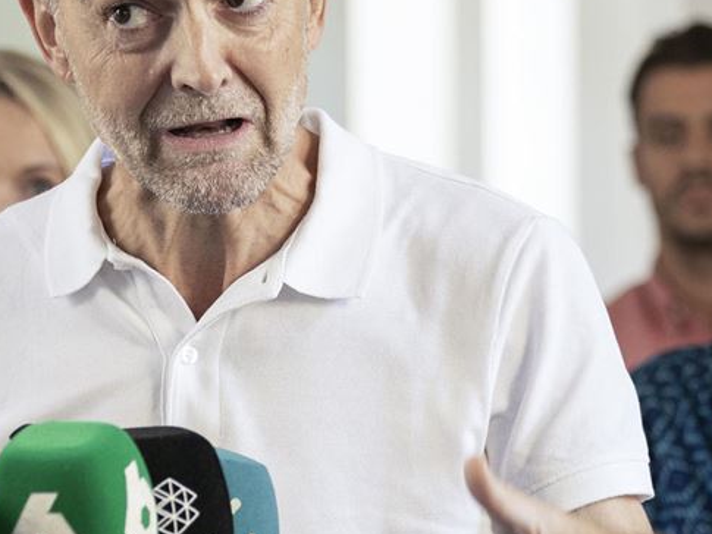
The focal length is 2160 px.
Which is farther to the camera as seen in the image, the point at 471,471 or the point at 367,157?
the point at 367,157

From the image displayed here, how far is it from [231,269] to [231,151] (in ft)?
0.40

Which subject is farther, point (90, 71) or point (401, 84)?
point (401, 84)

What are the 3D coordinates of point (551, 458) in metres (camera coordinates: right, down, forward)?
(0.13, 0.13, 1.48)

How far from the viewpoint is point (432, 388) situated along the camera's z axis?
1519 millimetres

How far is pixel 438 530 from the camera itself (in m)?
1.50

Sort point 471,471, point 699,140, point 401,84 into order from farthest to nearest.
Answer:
point 401,84, point 699,140, point 471,471

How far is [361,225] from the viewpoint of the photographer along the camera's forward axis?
5.12ft

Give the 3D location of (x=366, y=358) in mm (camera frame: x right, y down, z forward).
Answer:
(7, 65, 1537)

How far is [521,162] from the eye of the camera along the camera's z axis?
4890mm

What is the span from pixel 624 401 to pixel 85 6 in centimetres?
46

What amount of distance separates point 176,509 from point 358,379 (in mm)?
367

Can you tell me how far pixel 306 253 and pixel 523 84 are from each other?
3.43 meters

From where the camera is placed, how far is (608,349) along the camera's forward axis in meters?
1.53

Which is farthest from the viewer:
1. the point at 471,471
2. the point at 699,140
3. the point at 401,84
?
the point at 401,84

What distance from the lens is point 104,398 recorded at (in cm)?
155

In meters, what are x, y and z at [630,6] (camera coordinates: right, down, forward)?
(0.64, -0.61, 5.12)

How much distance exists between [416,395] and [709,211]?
1.89 metres

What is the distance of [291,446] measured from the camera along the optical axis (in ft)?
4.97

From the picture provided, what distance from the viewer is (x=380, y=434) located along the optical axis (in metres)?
1.51

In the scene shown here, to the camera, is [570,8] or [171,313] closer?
[171,313]

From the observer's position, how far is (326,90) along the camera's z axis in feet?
13.9

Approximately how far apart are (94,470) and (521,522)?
0.92 ft
